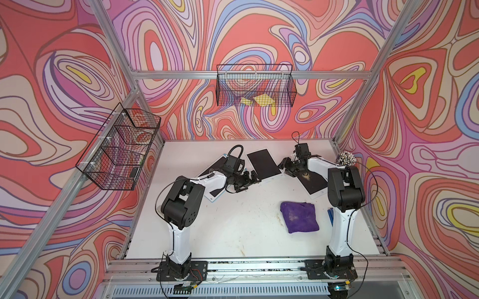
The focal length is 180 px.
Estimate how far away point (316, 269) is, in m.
0.747
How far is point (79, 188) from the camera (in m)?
0.595
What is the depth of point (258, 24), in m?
0.779
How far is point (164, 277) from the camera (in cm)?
72.8
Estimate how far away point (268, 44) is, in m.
0.838
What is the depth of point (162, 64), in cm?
89.0
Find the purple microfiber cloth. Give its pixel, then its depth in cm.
(299, 216), 84.9 cm
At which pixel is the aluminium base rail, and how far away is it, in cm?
(283, 278), 74.2 cm
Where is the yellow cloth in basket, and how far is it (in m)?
(263, 100), 0.925 m
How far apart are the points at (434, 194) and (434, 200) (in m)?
0.021
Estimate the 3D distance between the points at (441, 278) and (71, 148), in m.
1.315
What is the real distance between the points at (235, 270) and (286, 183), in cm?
50.3
